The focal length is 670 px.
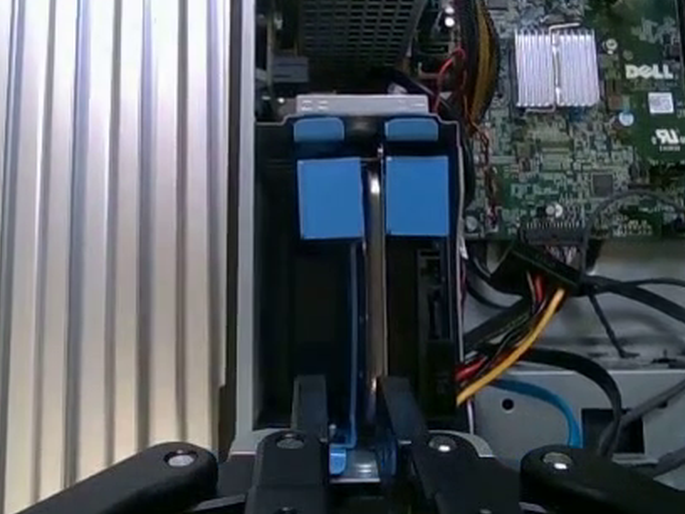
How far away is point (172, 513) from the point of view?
102 millimetres

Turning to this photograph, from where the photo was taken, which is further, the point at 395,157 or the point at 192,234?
the point at 192,234

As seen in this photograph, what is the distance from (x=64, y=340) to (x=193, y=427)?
0.09 metres

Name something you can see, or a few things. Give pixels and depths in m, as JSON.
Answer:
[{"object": "motherboard", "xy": [640, 121], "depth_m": 0.368}]

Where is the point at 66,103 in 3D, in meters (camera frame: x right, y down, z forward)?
(-0.165, -0.091, 0.381)

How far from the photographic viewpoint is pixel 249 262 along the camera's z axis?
202mm

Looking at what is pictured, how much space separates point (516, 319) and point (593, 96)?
0.19 m

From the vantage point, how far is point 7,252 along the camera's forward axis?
374mm

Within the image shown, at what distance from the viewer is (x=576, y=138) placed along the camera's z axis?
1.197 feet

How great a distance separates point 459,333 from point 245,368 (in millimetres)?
71

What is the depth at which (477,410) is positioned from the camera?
0.889 ft

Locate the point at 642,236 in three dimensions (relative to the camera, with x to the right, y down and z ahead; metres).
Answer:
(0.160, -0.012, 0.363)

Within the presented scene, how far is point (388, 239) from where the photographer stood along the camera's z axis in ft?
0.73

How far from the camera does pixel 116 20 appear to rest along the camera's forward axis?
0.39 meters

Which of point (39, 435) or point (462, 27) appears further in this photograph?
point (39, 435)

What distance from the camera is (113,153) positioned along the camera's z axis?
38.0 cm

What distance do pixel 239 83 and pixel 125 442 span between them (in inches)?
9.50

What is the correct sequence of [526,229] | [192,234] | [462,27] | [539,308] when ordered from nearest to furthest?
[539,308]
[462,27]
[526,229]
[192,234]
